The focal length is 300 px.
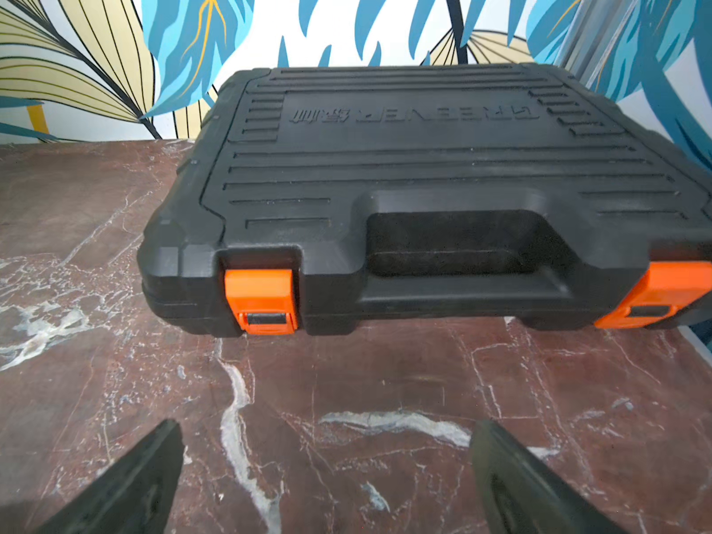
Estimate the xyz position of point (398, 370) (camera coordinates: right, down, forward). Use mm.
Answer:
(26, 62, 201)

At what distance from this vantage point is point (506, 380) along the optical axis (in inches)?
7.98

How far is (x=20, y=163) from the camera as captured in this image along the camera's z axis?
0.318m

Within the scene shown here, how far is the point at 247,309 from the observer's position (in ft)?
0.547

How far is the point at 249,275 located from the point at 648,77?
0.422m

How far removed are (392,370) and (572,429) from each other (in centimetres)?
10.4

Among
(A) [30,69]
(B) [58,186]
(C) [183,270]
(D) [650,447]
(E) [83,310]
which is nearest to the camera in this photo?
(C) [183,270]

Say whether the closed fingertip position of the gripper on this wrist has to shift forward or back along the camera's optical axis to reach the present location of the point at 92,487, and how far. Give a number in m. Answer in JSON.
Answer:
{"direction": "back", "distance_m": 0.033}

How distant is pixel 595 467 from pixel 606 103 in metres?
0.271

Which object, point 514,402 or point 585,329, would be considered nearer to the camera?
point 514,402

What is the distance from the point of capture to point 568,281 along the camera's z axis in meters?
0.182

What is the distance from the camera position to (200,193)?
0.579 ft

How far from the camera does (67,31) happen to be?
303 millimetres

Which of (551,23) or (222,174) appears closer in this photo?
(222,174)

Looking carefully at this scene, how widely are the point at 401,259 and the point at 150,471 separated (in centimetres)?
16.9

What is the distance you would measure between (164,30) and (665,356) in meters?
0.530

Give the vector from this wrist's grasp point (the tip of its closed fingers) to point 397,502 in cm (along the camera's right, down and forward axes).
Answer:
(2.9, 6.3, 6.2)

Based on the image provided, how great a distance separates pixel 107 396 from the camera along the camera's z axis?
17.3cm

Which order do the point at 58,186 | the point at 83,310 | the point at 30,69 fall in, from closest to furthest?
1. the point at 83,310
2. the point at 58,186
3. the point at 30,69

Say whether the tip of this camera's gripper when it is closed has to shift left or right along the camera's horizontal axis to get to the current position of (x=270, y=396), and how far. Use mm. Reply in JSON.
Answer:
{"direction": "left", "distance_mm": 44}

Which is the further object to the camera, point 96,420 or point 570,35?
point 570,35

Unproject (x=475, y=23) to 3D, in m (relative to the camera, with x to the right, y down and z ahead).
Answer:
(0.136, -0.262, 0.358)

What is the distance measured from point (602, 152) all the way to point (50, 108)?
597mm

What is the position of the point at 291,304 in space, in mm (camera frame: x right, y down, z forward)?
(-37, 19, 165)

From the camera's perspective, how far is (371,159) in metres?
0.210

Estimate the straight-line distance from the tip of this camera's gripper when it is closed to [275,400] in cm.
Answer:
10.0

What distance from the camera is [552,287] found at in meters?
0.184
